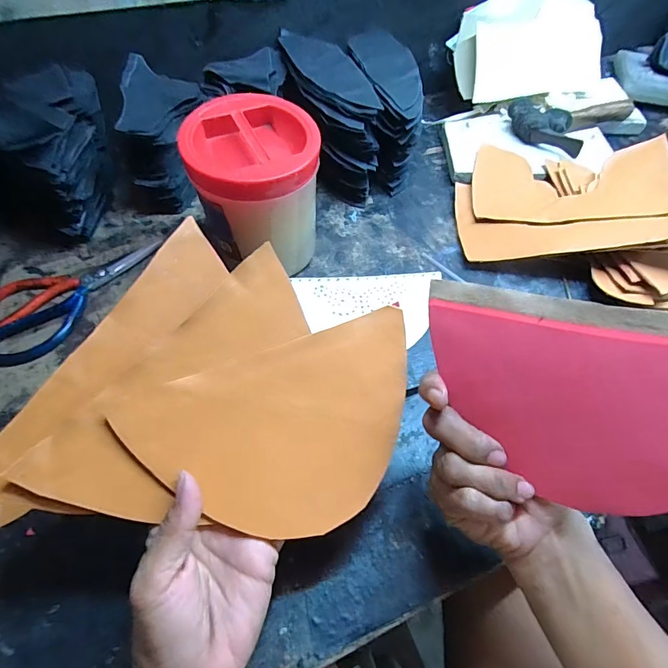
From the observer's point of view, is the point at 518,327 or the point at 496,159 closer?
the point at 518,327

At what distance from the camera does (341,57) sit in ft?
1.68

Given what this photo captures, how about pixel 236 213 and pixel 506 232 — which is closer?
pixel 236 213

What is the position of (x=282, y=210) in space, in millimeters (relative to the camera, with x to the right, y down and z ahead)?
(-49, -117, 385)

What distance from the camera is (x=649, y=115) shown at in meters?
0.64

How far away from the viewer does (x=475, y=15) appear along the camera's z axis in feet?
1.80

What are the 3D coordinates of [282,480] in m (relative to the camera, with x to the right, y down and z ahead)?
(-0.032, 0.092, 0.255)

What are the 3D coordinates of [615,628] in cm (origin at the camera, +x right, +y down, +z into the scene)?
(16.0, 16.7, 23.1)

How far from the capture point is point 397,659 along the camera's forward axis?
81.4 centimetres

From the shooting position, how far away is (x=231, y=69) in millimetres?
492

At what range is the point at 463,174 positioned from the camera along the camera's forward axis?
533mm

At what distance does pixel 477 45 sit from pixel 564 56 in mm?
153

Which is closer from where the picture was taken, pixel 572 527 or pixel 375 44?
pixel 572 527

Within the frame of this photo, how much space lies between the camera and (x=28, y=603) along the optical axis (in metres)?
0.27

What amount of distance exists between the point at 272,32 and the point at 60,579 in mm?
650

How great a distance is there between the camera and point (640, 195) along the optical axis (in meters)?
0.44

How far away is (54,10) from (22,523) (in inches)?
22.07

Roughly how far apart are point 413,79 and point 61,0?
0.42 m

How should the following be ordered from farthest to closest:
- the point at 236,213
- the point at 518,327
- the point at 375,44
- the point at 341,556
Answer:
the point at 375,44
the point at 236,213
the point at 341,556
the point at 518,327

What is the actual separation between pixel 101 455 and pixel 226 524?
8.2 centimetres

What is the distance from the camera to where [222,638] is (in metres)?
0.22

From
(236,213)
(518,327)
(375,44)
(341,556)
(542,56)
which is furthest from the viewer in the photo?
(542,56)

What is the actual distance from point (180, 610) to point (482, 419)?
0.638ft
